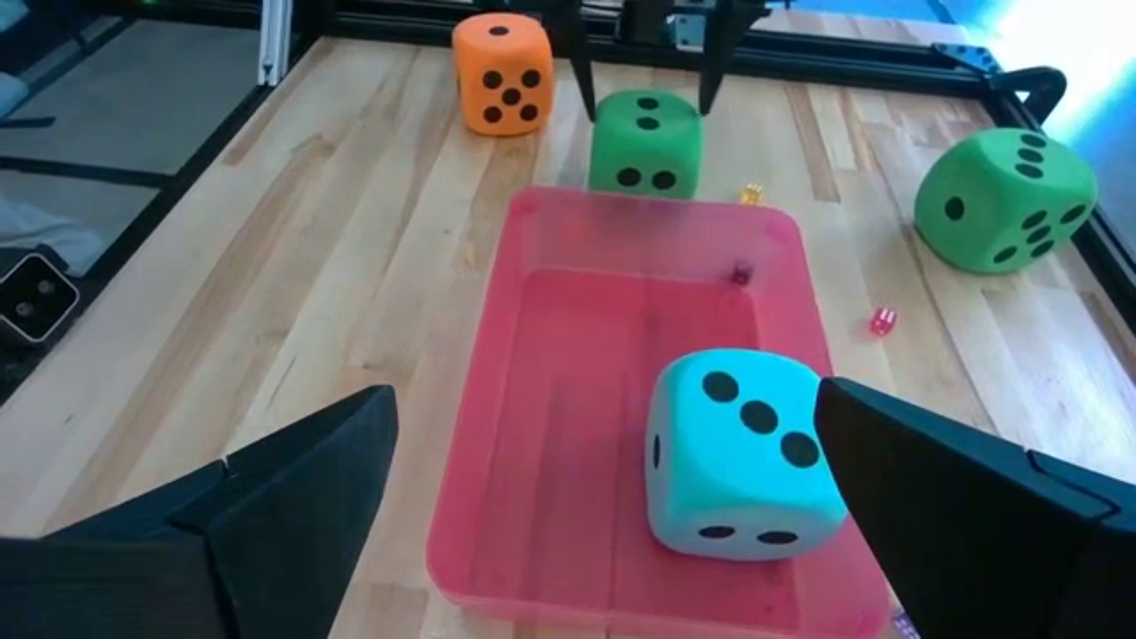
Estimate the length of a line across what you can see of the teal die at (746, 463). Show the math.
True size: about 10.0 cm
Edges: (746, 350), (746, 560)
Apparent size = 560 - 350 = 210 px
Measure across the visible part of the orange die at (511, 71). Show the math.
True size: about 8.2 cm
Edges: (458, 80), (552, 66)
Apparent size = sqrt((552 - 458)^2 + (80 - 66)^2) = 95 px
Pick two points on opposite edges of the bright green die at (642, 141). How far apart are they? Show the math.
True size: about 7.8 cm
Edges: (593, 136), (702, 148)
Apparent size = sqrt((702 - 593)^2 + (148 - 136)^2) = 110 px
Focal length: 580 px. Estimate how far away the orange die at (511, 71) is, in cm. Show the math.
Distance from the camera = focal length * true size / apparent size = 580 * 8.2 / 95 = 50.1 cm
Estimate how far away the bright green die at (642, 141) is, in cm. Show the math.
Distance from the camera = focal length * true size / apparent size = 580 * 7.8 / 110 = 41.1 cm
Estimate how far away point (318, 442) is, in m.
0.080
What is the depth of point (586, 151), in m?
0.521
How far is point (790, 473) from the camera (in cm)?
24.1
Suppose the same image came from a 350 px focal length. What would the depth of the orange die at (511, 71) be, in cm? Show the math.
Distance from the camera = focal length * true size / apparent size = 350 * 8.2 / 95 = 30.2 cm
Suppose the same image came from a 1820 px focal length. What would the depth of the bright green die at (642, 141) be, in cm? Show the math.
Distance from the camera = focal length * true size / apparent size = 1820 * 7.8 / 110 = 129.1 cm
